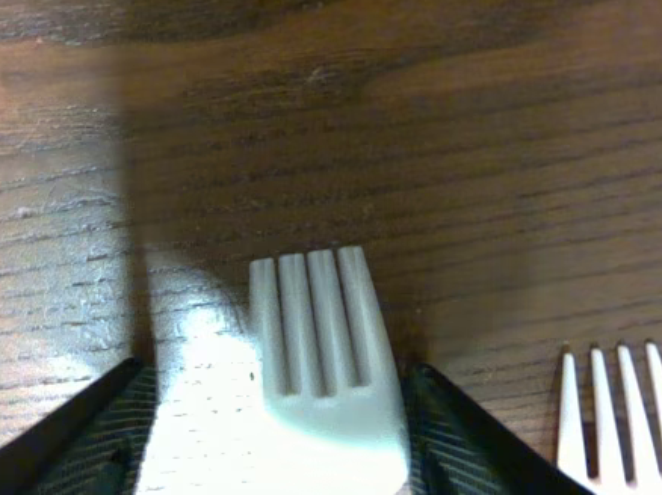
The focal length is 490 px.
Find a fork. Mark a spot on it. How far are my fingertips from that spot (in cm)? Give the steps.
Where the fingertips would meet: pixel (274, 401), depth ≈ 9.5 cm
Fork: pixel (334, 439), depth ≈ 8.1 cm
Forward = object depth - fingertip depth = 8.1 - 9.5 = -1.4 cm
Right of the fingertips ≈ 1.0 cm
Down from the fingertips ≈ 0.1 cm
Total distance = √(forward² + right² + down²) = √((-1.4)² + 1.0² + 0.1²) = 1.7 cm
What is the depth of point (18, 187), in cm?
8.4
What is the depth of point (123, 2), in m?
0.07
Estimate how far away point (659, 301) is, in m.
0.09
